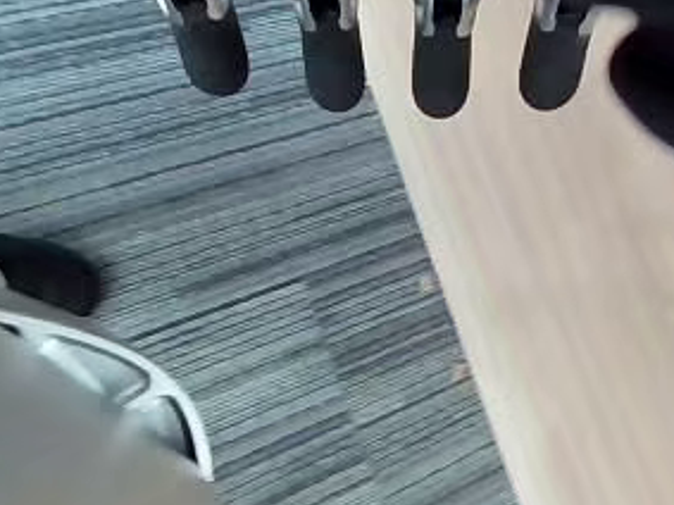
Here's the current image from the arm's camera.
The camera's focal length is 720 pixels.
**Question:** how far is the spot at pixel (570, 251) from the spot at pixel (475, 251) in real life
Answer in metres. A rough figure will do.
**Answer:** 0.09 m

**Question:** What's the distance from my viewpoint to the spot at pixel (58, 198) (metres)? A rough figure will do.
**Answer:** 0.57 m

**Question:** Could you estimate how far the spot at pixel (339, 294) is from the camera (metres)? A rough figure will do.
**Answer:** 0.62 m

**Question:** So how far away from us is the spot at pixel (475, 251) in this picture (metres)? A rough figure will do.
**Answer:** 0.58 m

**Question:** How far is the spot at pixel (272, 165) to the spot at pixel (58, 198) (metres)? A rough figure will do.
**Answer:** 0.16 m

